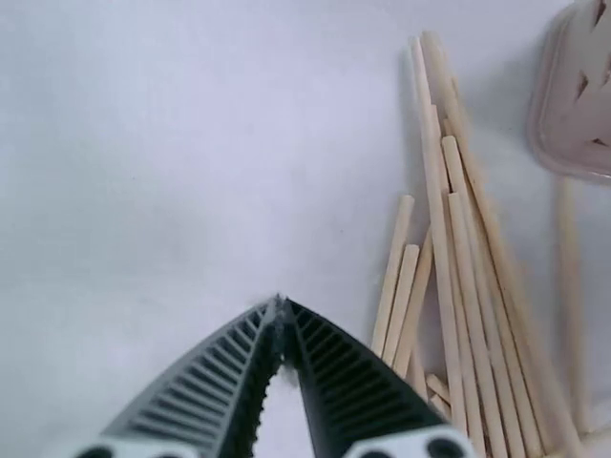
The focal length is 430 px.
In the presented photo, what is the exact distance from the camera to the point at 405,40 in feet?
0.598

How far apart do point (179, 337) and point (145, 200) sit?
0.061m

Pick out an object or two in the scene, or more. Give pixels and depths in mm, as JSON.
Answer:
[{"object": "basket", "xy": [579, 105], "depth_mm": 151}]

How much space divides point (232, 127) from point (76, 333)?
4.49 inches

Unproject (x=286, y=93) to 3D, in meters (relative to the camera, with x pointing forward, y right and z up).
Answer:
(0.185, -0.008, 0.058)

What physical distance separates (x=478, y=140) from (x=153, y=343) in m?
0.164

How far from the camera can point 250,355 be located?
0.339 ft

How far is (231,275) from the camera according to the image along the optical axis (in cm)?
18.7

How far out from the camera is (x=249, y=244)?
186mm

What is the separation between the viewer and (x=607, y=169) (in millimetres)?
173

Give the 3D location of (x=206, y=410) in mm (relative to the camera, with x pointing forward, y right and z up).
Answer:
(85, -19, -36)

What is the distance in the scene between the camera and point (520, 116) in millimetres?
180

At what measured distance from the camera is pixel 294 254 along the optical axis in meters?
0.185

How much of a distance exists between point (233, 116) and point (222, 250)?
0.190 feet

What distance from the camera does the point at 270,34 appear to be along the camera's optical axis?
185 mm
